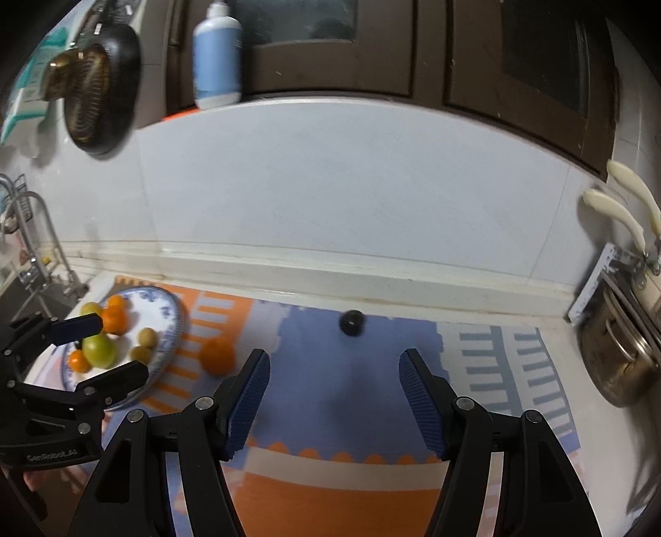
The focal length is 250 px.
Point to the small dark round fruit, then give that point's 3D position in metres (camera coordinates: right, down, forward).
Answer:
(351, 322), at (0.019, 0.043, 0.278)

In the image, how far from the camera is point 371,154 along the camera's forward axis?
0.240m

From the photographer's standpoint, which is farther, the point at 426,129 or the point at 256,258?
the point at 256,258

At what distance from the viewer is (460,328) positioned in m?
0.296

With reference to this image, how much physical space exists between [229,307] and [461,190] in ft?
1.042

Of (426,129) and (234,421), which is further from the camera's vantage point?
(426,129)

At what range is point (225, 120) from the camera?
224 millimetres

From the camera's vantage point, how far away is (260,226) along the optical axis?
0.307 m

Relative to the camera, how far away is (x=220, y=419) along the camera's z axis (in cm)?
6.6

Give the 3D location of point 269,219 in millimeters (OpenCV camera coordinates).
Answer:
(-80, -80, 300)

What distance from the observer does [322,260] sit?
325 mm

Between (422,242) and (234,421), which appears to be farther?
(422,242)

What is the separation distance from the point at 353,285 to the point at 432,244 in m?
0.115

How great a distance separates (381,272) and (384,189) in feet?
0.344

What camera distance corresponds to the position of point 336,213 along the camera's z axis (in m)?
0.288

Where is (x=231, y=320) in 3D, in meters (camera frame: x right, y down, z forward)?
(-0.127, 0.045, 0.296)

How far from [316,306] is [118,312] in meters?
0.276

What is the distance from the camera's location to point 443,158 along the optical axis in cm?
23.0
